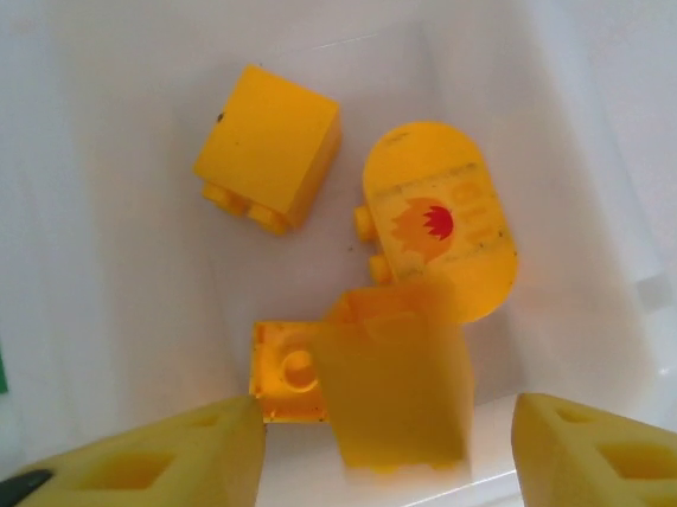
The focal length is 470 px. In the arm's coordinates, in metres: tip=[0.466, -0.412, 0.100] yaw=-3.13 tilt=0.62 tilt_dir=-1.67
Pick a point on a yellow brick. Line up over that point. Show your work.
Yellow brick: at (273, 145)
Going straight down, the gripper lands at: (387, 419)
Gap right in the picture ≈ -0.031 m
Gap up in the picture ≈ 0.072 m
Picture right, in the arm's axes = (cos(yaw), sin(yaw)) = (cos(-3.13), sin(-3.13)) = (-1.000, -0.012)
Picture up, in the arm's axes = (-sin(yaw), cos(yaw)) = (0.012, -1.000)
Move = gap right × picture right + gap up × picture up = -0.031 × (-1.000, -0.012) + 0.072 × (0.012, -1.000) = (0.032, -0.072) m
Goal = tip + move = (0.466, -0.412) + (0.032, -0.072) = (0.498, -0.484) m
Length of the move = √(0.032² + (-0.072)²) = 0.079 m
Already lined up (within 0.02 m)? 0.079 ≥ 0.02, so no
